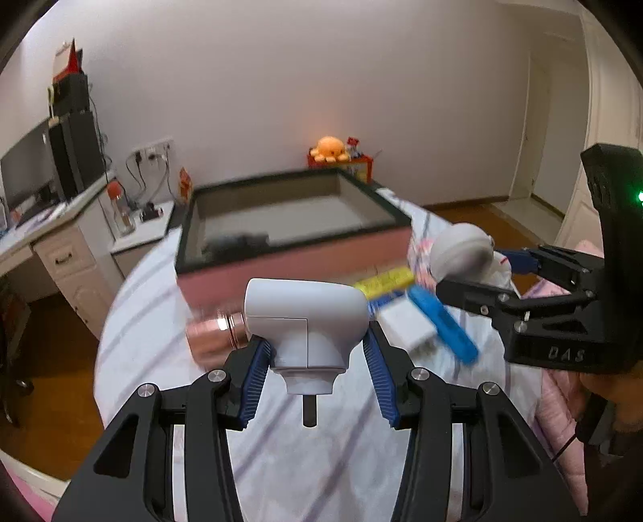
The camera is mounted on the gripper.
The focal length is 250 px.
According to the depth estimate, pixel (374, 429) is 15.4 centimeters from the camera.
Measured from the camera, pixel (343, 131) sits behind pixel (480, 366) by 116.3 centimeters.
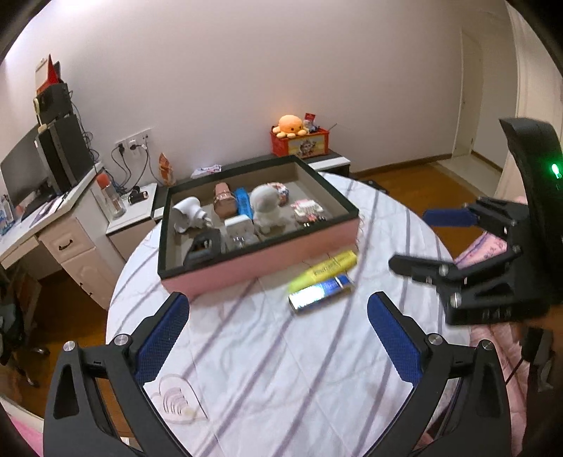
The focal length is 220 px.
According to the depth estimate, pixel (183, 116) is 106.3 centimeters from the camera.
